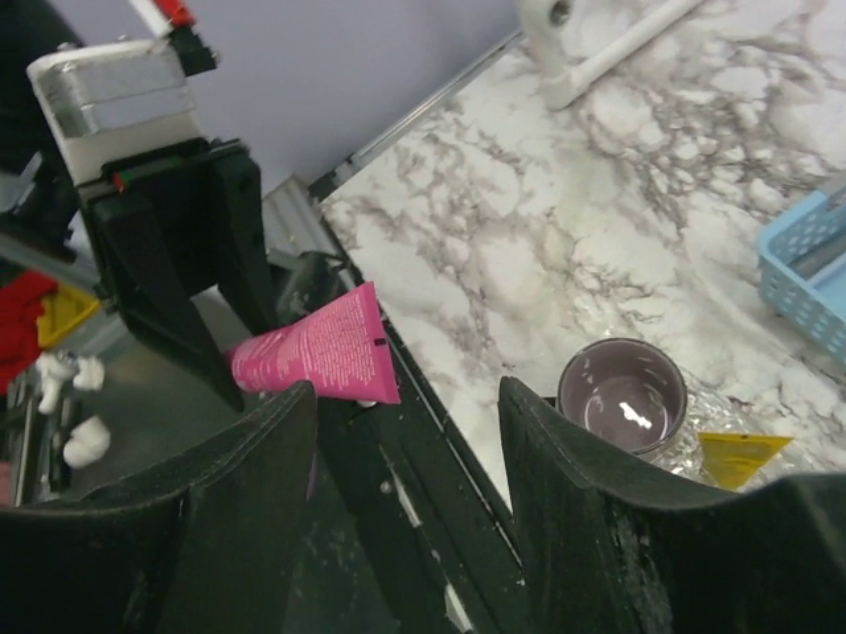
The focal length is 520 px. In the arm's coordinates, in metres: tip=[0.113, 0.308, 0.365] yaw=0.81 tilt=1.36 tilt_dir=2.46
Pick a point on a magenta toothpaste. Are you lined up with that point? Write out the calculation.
Magenta toothpaste: at (336, 349)
Where the gripper would land if it went straight down: (579, 518)
Error right in the image ~ -0.044 m
Error up in the image ~ 0.033 m
Image right, in the arm's axes = (cos(yaw), sin(yaw)) = (cos(0.81), sin(0.81)) = (0.689, 0.724)
Image up, in the arm's axes = (-sin(yaw), cos(yaw)) = (-0.724, 0.689)
Move = error right * image right + error up * image up = -0.044 * (0.689, 0.724) + 0.033 * (-0.724, 0.689) = (-0.054, -0.009) m
New position = tip + move = (0.113, 0.308) + (-0.054, -0.009) = (0.059, 0.299) m
Distance to move = sqrt((-0.054)**2 + (-0.009)**2) = 0.055 m
Lined up (within 0.02 m)? 0.055 >= 0.02, so no
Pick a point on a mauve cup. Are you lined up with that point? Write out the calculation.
Mauve cup: at (621, 388)
Where the gripper would land if it went straight down: (579, 518)
Error right in the image ~ 0.054 m
Error up in the image ~ 0.103 m
Image right, in the arm's axes = (cos(yaw), sin(yaw)) = (cos(0.81), sin(0.81)) = (0.689, 0.724)
Image up, in the arm's axes = (-sin(yaw), cos(yaw)) = (-0.724, 0.689)
Move = error right * image right + error up * image up = 0.054 * (0.689, 0.724) + 0.103 * (-0.724, 0.689) = (-0.037, 0.110) m
New position = tip + move = (0.113, 0.308) + (-0.037, 0.110) = (0.076, 0.418) m
Distance to move = sqrt((-0.037)**2 + 0.110**2) = 0.116 m
Lined up (within 0.02 m)? 0.116 >= 0.02, so no
